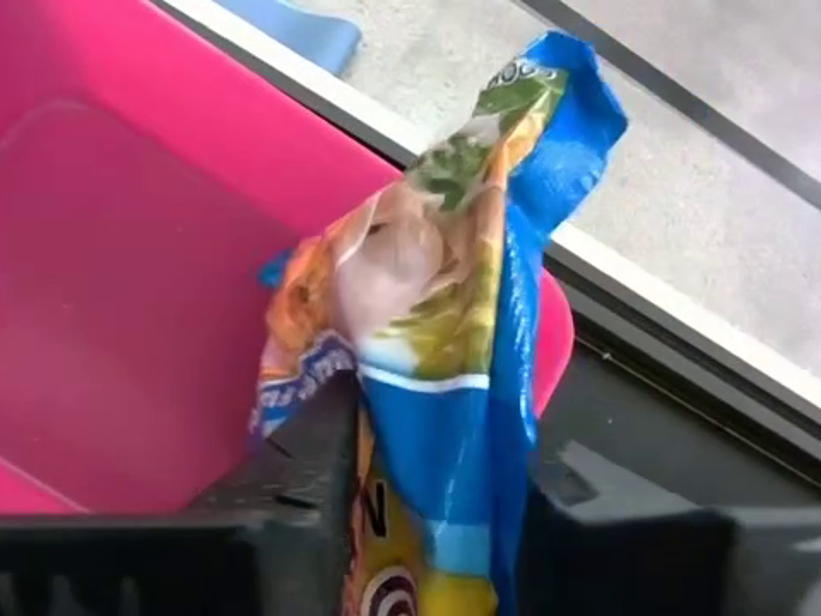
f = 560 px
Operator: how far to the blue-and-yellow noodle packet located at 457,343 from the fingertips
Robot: approx 34 mm
